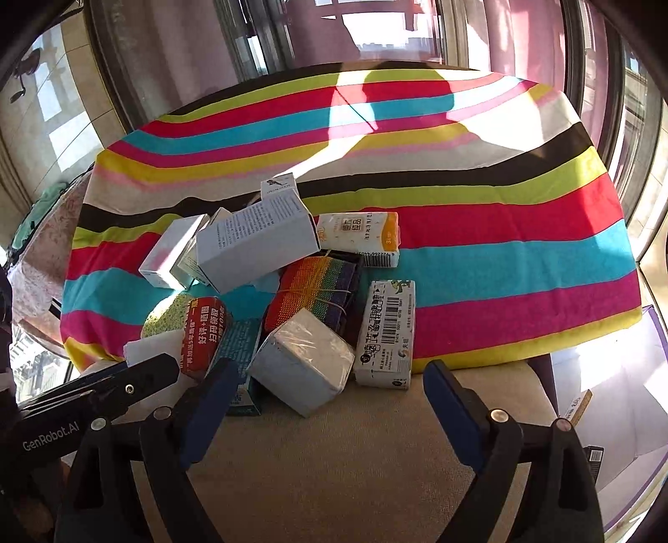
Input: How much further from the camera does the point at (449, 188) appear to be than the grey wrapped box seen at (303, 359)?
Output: 15.5 cm
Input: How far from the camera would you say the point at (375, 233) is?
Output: 20.3 cm
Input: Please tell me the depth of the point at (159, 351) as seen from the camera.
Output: 14.3 cm
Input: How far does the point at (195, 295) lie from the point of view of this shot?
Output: 23.7 cm
